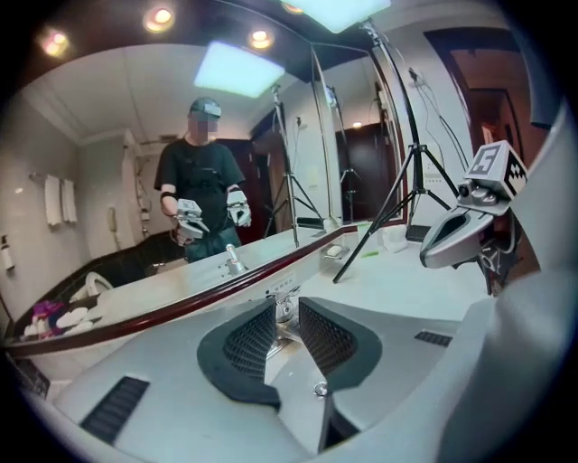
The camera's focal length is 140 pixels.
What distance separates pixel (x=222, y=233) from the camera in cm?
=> The camera is 82.8 centimeters from pixel (x=222, y=233).
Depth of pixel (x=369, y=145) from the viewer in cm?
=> Pixel (x=369, y=145) sits about 67.7 centimeters away.
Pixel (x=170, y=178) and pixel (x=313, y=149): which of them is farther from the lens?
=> Pixel (x=313, y=149) is farther.
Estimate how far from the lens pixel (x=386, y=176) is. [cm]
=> Approximately 67.3 centimeters.
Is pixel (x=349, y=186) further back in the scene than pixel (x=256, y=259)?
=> Yes.
